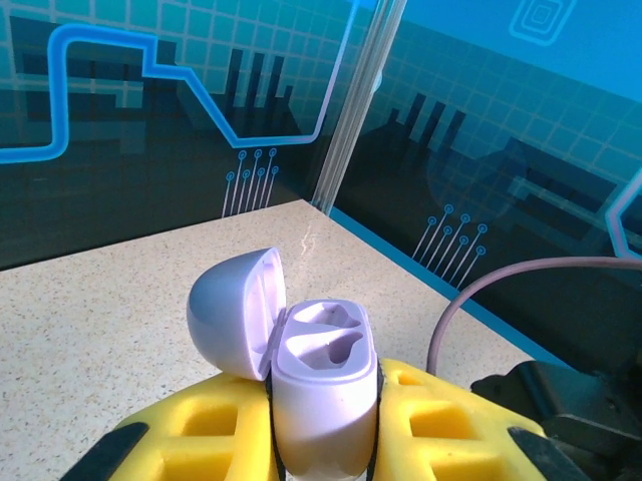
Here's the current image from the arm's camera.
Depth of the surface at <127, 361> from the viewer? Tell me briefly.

Relative to the camera, the surface at <127, 361> sits at a depth of 42.9 centimeters.

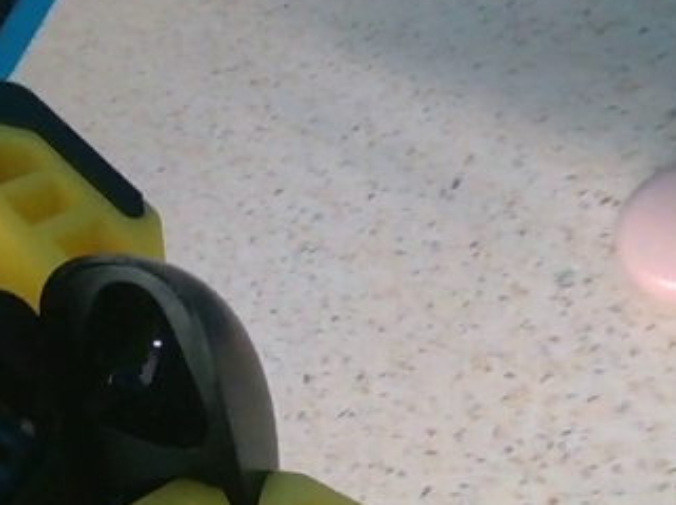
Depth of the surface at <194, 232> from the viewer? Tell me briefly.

Relative to the camera, the surface at <194, 232> sits at a depth of 43.2 centimeters.

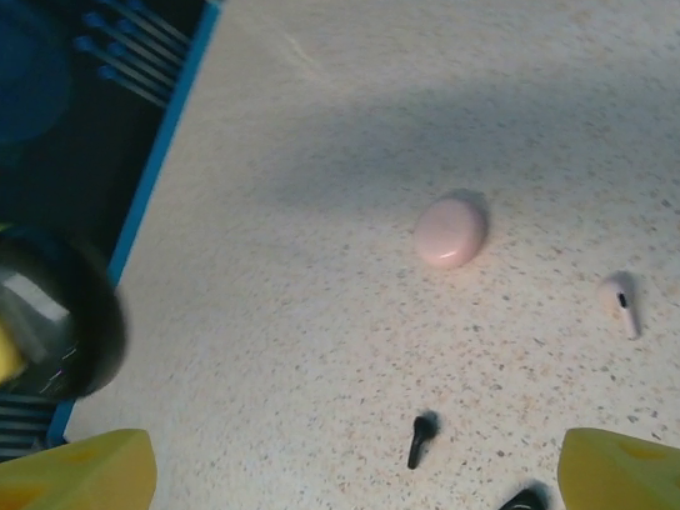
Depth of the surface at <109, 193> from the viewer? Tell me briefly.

Relative to the camera, the surface at <109, 193> sits at a depth of 71.9 centimeters.

